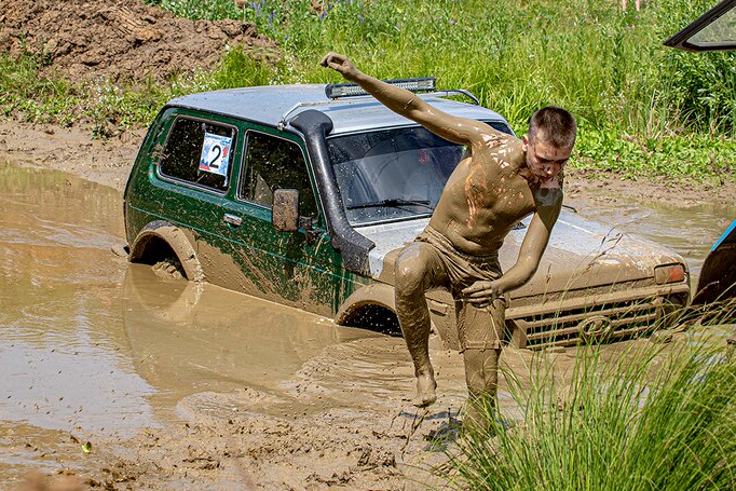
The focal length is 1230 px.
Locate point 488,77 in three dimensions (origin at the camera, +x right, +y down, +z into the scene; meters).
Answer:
(1.39, -1.95, 14.22)

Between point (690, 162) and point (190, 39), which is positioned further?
point (190, 39)

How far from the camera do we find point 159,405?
22.3 feet

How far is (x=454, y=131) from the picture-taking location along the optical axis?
241 inches

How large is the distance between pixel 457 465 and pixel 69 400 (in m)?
3.27

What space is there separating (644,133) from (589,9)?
14.4 feet

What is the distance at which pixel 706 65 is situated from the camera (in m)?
13.7

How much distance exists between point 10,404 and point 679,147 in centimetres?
870

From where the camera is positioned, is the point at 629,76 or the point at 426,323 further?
the point at 629,76

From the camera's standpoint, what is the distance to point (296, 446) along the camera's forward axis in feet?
19.5

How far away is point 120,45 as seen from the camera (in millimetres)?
16360

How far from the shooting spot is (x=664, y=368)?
4208mm

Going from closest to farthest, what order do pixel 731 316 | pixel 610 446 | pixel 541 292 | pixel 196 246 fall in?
1. pixel 610 446
2. pixel 731 316
3. pixel 541 292
4. pixel 196 246

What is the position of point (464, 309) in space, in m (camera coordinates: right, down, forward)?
(0.47, 0.31, 5.98)

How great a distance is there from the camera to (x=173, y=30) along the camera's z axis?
1648 centimetres

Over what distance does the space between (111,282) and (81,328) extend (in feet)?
3.91

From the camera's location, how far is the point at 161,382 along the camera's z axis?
725cm

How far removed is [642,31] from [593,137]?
206cm

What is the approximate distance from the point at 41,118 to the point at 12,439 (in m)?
10.1

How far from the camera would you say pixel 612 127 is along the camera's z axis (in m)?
13.9

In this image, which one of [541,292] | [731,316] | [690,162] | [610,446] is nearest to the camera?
[610,446]

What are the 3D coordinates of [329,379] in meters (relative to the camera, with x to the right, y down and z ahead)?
(-0.22, 0.76, 7.10)
